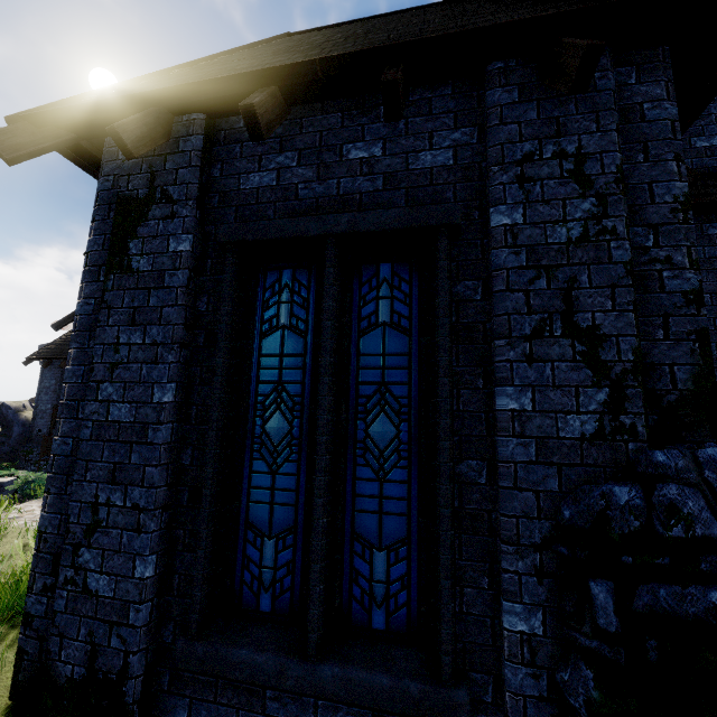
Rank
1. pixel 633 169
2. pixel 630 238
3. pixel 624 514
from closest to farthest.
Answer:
pixel 624 514 < pixel 630 238 < pixel 633 169

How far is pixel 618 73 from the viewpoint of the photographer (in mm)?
3123

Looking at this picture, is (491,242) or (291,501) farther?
(291,501)

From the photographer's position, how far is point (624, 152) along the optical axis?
3002 mm

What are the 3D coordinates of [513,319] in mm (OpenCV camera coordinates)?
(1201, -299, 2775)

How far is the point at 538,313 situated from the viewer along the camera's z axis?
108 inches

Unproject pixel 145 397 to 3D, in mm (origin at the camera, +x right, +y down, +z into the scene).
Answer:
(-2001, 362, 3361)

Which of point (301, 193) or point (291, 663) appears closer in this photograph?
point (291, 663)

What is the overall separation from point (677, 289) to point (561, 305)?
91 centimetres

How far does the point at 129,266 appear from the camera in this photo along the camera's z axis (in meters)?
3.66

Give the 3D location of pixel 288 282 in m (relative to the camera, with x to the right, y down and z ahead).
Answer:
(-0.71, -0.76, 3.61)

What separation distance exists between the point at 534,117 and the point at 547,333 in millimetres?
1863

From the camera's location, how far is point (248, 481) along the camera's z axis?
336 cm

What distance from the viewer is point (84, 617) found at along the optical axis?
10.2 ft

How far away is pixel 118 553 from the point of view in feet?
10.3

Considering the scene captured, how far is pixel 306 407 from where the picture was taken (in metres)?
3.36

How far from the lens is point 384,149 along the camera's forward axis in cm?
350

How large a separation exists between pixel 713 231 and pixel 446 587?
6617 millimetres

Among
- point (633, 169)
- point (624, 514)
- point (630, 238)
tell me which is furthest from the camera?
point (633, 169)

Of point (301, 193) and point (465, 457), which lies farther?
point (301, 193)

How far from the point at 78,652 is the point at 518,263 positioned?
492 cm

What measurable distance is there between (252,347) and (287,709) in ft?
9.94

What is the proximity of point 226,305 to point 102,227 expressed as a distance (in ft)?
6.60
